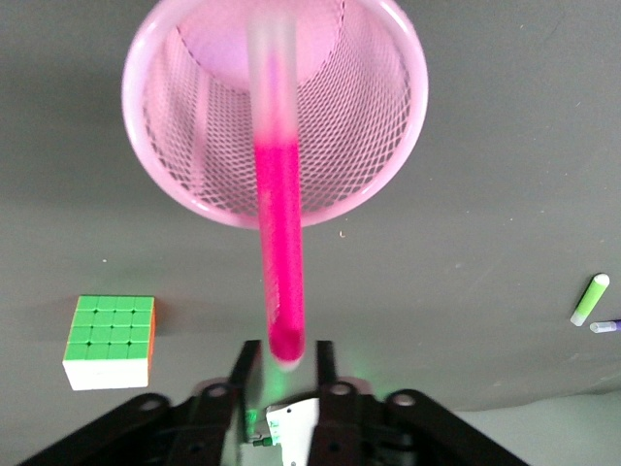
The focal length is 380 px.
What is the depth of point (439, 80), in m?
0.21
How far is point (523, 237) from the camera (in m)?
0.35
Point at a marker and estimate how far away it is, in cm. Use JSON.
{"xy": [279, 243], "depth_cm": 12.1}
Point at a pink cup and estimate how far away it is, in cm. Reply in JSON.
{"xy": [388, 146], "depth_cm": 13.3}
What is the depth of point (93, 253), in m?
0.28
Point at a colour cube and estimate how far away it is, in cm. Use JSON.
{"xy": [110, 340], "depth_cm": 29.6}
